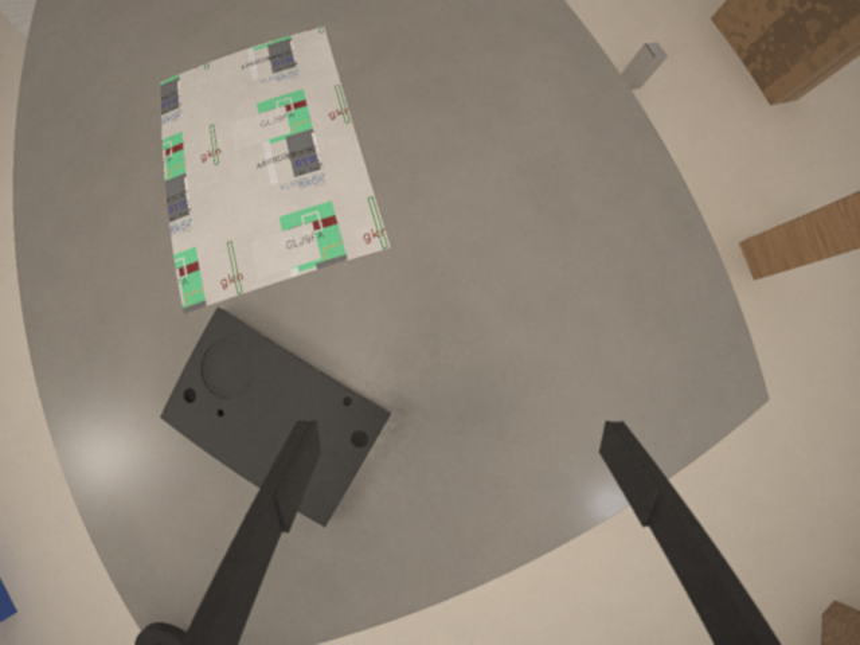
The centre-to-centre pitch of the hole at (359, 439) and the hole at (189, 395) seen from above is 16 cm.
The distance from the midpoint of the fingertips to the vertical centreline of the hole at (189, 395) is 21 cm.
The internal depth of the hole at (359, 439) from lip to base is 1 cm.
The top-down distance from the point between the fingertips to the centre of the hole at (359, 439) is 6 cm.
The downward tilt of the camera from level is 82°.
